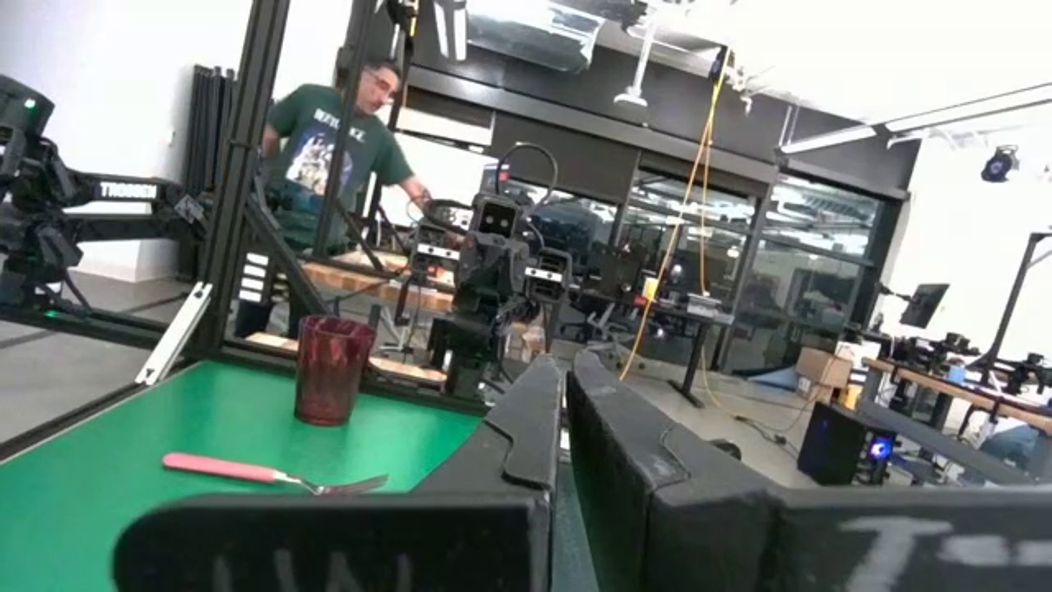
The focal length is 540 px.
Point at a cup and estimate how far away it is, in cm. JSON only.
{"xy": [337, 339], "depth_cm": 61.1}
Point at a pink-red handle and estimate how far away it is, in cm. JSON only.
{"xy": [181, 461], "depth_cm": 47.6}
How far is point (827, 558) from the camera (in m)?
0.04
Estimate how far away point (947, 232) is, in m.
4.55
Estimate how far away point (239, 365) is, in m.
0.74
